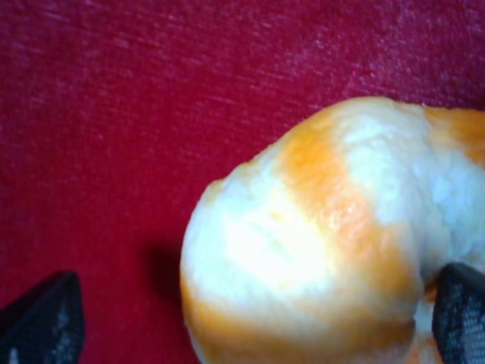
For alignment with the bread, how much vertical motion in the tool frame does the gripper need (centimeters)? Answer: Up 2.3 cm
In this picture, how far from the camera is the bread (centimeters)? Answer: Approximately 9.8 cm
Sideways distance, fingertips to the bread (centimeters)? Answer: Right 1.2 cm
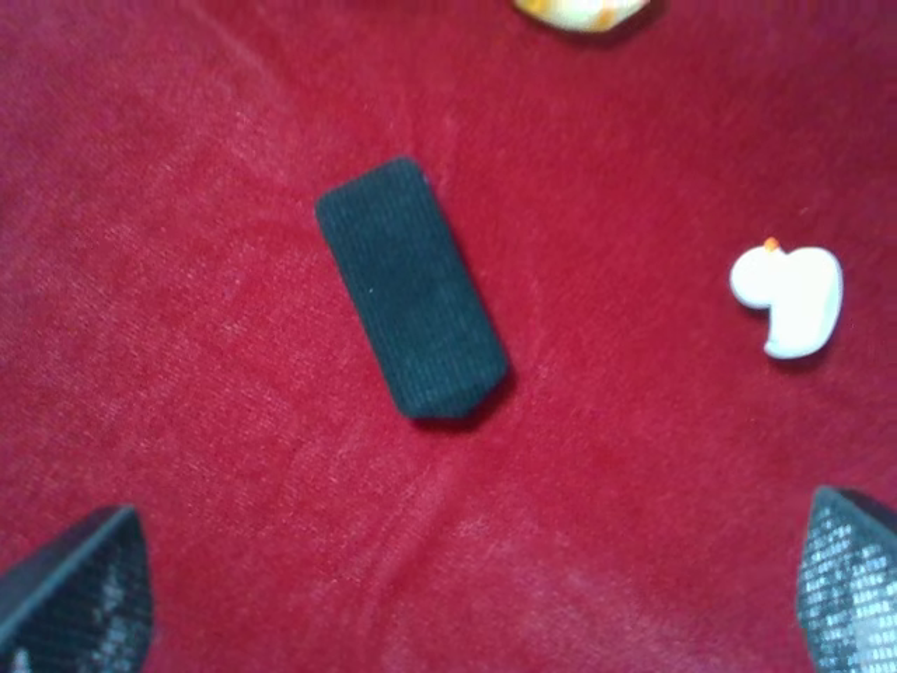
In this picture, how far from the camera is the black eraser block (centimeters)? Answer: Approximately 38.8 cm
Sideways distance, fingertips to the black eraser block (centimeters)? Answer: Left 0.4 cm
